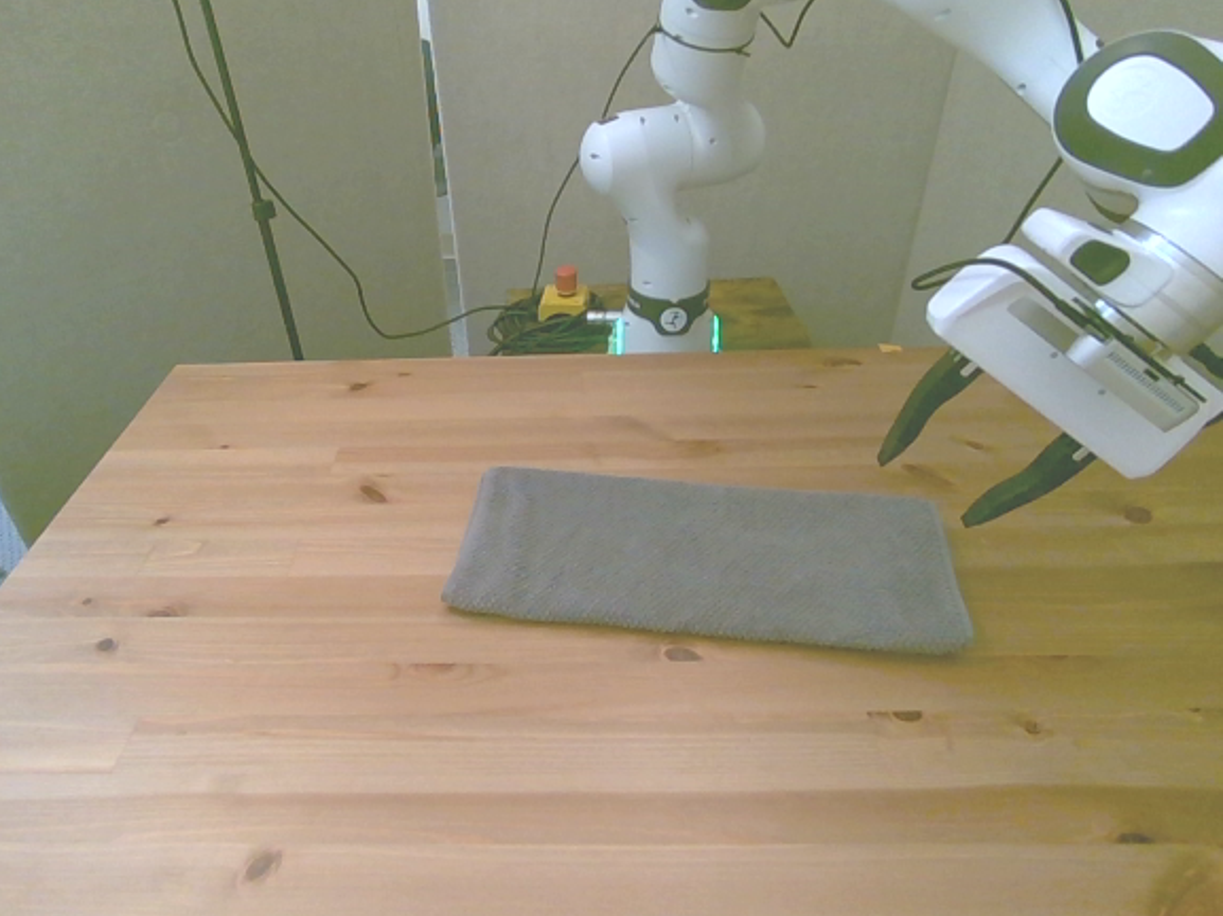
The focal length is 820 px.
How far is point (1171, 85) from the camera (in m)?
0.49
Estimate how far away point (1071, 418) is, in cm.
56.6
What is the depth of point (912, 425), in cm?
59.4
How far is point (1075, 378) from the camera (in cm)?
55.3
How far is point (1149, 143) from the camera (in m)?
0.50
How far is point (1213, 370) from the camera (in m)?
0.55
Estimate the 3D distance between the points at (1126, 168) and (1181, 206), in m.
0.04
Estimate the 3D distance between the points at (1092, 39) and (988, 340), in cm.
28.4
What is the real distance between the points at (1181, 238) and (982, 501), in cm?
22.1
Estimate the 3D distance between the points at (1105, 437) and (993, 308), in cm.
12.9
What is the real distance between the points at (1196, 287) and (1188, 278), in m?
0.007
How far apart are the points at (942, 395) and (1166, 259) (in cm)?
15.0
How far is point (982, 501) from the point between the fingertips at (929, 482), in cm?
4.3
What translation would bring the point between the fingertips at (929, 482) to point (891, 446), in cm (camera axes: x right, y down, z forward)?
-3.6, -2.8, -1.6
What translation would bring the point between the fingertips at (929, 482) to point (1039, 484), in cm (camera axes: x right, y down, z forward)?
6.8, 0.0, -2.6
